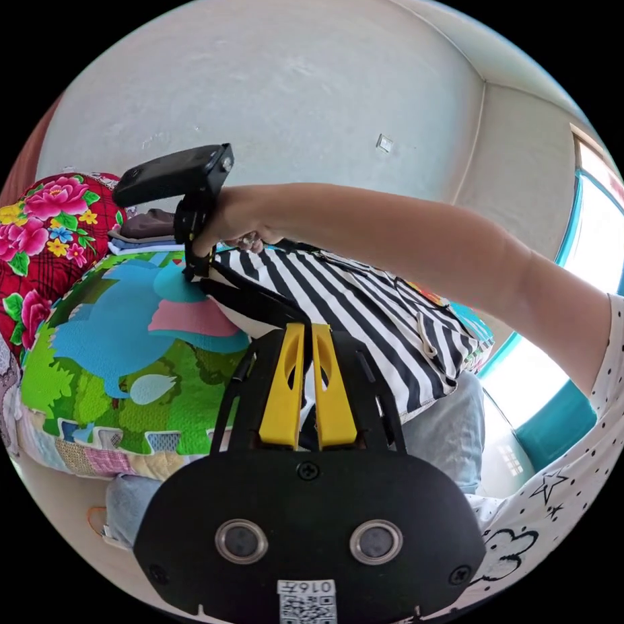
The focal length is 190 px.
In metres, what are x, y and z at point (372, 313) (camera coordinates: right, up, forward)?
(0.200, -0.003, 0.607)

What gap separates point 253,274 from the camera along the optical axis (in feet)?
2.110

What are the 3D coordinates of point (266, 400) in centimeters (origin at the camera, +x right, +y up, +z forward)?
(-1.9, -3.6, 7.1)

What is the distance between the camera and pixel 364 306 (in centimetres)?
63.0

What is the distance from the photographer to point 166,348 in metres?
0.314

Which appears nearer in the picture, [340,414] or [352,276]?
[340,414]

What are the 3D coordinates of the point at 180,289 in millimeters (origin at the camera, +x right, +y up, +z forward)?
(-386, 71, 477)

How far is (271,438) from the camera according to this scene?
5.8cm

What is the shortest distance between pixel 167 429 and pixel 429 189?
8.262 ft

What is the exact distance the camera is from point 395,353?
1.524 feet

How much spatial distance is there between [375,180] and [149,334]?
5.880 feet

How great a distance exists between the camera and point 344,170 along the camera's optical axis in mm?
1218

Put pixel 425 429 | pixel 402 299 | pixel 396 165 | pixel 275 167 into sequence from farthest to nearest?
1. pixel 396 165
2. pixel 275 167
3. pixel 402 299
4. pixel 425 429

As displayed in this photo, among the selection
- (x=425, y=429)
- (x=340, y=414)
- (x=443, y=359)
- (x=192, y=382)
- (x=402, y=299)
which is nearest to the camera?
(x=340, y=414)

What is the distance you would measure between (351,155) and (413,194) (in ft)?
2.769

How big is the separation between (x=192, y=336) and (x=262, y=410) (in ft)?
1.239

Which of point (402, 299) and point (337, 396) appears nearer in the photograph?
point (337, 396)

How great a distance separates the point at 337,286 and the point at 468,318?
80.2 cm

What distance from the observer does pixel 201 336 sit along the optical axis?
1.203ft

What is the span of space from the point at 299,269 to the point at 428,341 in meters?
0.546

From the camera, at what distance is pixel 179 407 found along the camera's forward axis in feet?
0.792

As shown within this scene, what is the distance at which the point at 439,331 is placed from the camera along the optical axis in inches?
23.98

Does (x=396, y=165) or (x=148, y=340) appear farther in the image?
(x=396, y=165)
